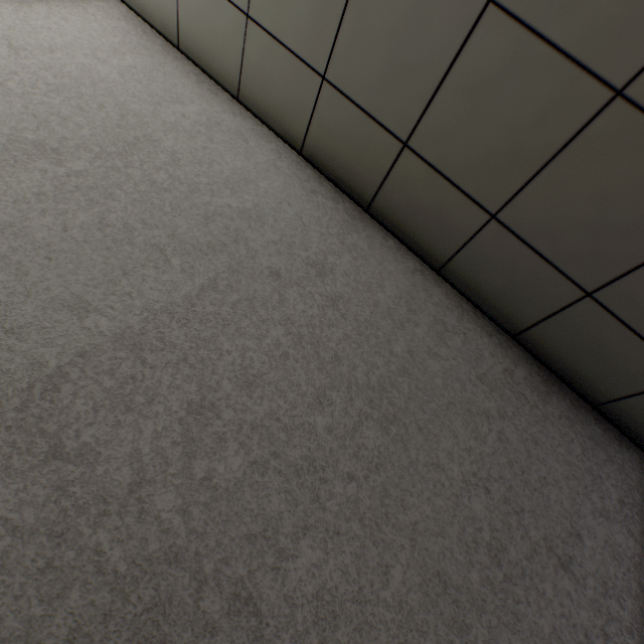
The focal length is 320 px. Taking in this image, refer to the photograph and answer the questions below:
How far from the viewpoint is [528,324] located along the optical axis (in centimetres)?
155

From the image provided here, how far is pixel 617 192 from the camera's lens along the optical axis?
3.64 feet

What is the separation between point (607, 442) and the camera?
1.51m

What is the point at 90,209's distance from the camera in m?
1.19

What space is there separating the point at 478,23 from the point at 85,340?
163 cm

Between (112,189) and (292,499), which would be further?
(112,189)

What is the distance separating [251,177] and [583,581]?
6.89 feet

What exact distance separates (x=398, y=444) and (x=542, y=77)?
4.35 ft

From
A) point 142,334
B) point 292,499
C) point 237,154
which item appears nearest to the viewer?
point 292,499

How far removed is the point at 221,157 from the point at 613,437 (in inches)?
91.7

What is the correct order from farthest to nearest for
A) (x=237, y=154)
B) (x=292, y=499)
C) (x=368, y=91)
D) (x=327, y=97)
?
(x=237, y=154) → (x=327, y=97) → (x=368, y=91) → (x=292, y=499)

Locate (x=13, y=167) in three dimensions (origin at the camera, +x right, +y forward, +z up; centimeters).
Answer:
(-112, 117, 56)

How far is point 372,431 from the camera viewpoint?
1.14 m

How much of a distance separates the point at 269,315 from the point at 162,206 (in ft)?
2.09

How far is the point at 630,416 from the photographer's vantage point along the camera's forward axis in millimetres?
1504

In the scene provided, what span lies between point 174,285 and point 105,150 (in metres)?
0.73

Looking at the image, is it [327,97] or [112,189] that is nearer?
[112,189]

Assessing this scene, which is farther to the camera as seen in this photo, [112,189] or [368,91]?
[368,91]

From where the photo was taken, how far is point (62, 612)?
69cm

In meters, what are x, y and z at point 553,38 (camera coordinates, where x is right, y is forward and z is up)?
(0.72, 1.00, 0.88)

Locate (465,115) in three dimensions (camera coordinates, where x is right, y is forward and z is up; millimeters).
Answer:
(555, 1246, 800)

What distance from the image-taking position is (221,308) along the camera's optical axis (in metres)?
1.17

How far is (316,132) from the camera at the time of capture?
167 centimetres
